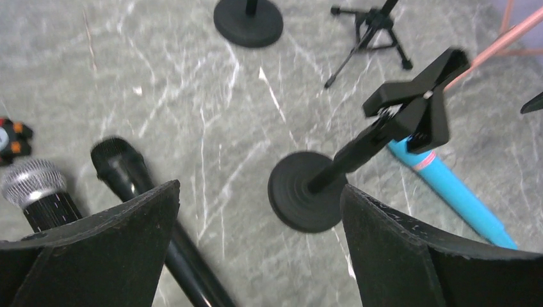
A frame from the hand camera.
the mic at (32,181) along-axis offset from the jaw tips (m) = 0.064
the mic at (32,181) side relative to gripper (left/right) = left
the clamp stand at (308,179) left-right relation to gripper = right
the small tripod stand at (376,17) forward separation from fingertips along the gripper's axis (m) = 0.329
lateral correction for the small tripod stand at (376,17) = right
